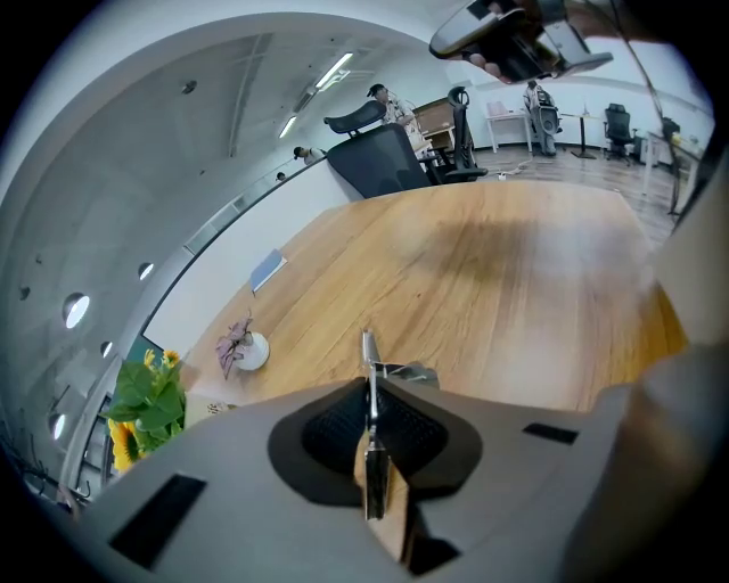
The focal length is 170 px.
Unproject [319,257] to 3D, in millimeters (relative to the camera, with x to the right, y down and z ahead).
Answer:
(-112, -83, 408)

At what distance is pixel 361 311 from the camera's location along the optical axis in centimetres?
22.4

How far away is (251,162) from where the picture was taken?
12.421 ft

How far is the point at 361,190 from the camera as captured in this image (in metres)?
0.80

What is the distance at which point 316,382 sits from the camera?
0.18 meters

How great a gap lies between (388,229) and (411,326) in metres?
0.24

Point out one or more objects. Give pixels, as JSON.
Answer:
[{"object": "utensil", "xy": [370, 352]}]

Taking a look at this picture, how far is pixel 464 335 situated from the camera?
14.2 centimetres

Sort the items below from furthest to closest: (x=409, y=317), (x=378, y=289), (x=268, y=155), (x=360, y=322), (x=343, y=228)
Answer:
(x=268, y=155)
(x=343, y=228)
(x=378, y=289)
(x=360, y=322)
(x=409, y=317)

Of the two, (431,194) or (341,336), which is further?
(431,194)

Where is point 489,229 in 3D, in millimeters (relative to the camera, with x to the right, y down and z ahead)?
(180, -91, 210)

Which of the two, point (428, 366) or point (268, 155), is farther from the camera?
point (268, 155)

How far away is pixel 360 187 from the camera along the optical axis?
2.600 feet

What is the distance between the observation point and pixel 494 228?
0.676 feet

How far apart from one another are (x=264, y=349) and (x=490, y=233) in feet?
1.23

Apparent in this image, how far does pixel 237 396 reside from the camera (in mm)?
219

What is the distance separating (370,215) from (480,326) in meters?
0.40

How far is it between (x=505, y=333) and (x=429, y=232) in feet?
0.66
